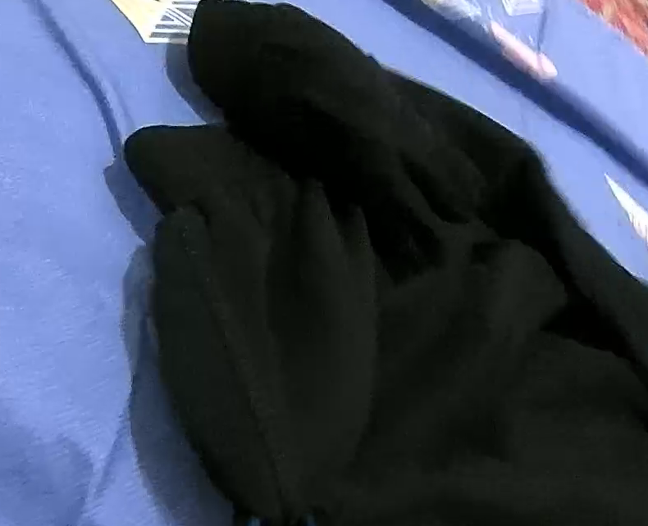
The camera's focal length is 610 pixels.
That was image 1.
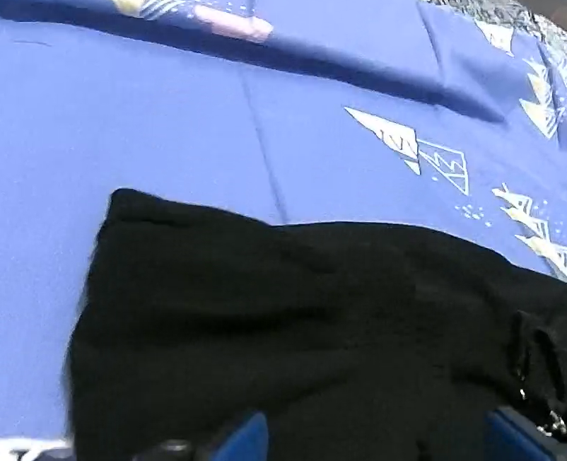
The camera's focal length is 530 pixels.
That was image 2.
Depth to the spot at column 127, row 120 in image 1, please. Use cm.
25.6 centimetres.
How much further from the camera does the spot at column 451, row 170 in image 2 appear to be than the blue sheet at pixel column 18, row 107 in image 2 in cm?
15.4 centimetres.
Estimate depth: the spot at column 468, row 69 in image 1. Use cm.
54.0 centimetres.
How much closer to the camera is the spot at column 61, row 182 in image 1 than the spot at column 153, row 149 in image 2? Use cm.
14.2 centimetres.
